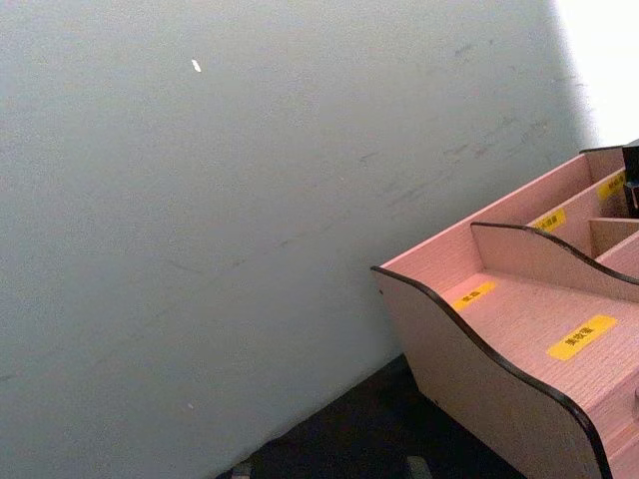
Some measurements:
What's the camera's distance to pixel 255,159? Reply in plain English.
Measured from the camera, pixel 255,159 is 0.360 metres away.
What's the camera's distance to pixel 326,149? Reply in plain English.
Measured from the camera, pixel 326,149 is 0.379 metres away.
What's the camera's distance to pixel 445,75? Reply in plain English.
Measured from the camera, pixel 445,75 is 0.403 metres away.
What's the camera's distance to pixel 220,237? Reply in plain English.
Measured from the camera, pixel 220,237 is 0.365 metres away.
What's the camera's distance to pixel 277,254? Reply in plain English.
Measured from the camera, pixel 277,254 is 0.387 metres away.
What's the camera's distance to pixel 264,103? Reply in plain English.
Measured from the camera, pixel 264,103 is 0.351 metres away.
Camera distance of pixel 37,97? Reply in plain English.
Pixel 37,97 is at a depth of 0.296 metres.
